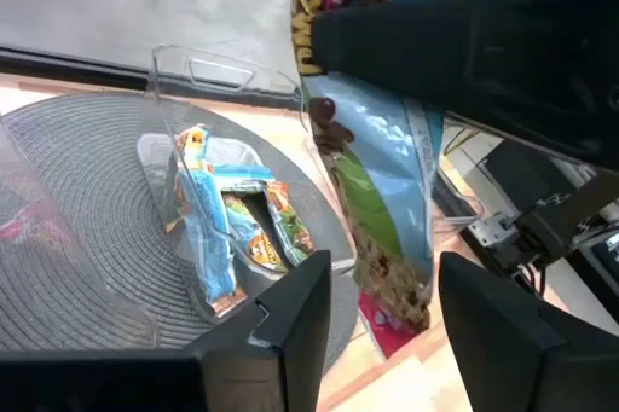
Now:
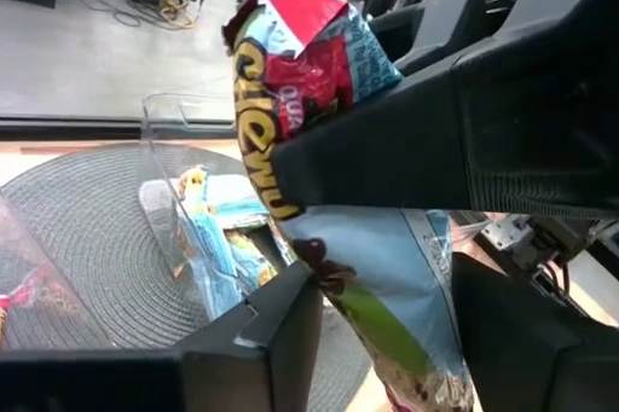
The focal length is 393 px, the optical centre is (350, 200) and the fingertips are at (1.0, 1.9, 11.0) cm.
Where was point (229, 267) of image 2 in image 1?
[223, 226]
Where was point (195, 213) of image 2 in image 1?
[195, 170]
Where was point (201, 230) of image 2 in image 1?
[199, 187]
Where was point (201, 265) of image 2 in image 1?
[196, 222]
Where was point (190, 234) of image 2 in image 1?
[188, 190]
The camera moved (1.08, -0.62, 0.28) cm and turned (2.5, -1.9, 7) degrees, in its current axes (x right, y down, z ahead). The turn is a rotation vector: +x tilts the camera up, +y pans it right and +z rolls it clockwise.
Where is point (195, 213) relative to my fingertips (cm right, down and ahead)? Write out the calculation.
Match in image 1: (195, 170)
Lens distortion: small
Corrected for the turn = (195, 170) rotated by (-2.5, 1.9, -7) degrees = (209, 205)
Parallax in x = 209 - 195 = 14 px
Pixels from centre = 209 - 350 = -141 px
Depth = (focal length × move right - pixels from centre × move ahead) / parallax = (393 × 1.08 - (-141) × 0.28) / 14 = (424.44 - (-39.48)) / 14 = 463.92 / 14 = 33.1 cm
Right of the camera = (x - centre x) × depth / focal length = (195 - 350) × 33.1 / 393 = -13.1 cm
Down from the camera = (y - centre y) × depth / focal length = (213 - 200) × 33.1 / 393 = 1.1 cm
From the fingertips = (right, down, depth) - fingertips = (-13.1, 1.1, 33.1) - (1.0, 1.9, 11.0) = (-14.1, -0.8, 22.1) cm
Between the fingers? no
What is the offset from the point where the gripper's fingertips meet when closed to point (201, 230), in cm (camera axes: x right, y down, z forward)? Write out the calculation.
Match in image 1: (199, 187)
Lens distortion: small, but the parallax is too slight for a reliable depth
Estimated depth ≈ 32.8 cm
Right of the camera = (x - centre x) × depth / focal length = (201 - 350) × 32.8 / 393 = -12.4 cm
Down from the camera = (y - centre y) × depth / focal length = (230 - 200) × 32.8 / 393 = 2.5 cm
From the fingertips = (right, down, depth) - fingertips = (-12.4, 2.5, 32.8) - (1.0, 1.9, 11.0) = (-13.4, 0.6, 21.8) cm
Between the fingers? no
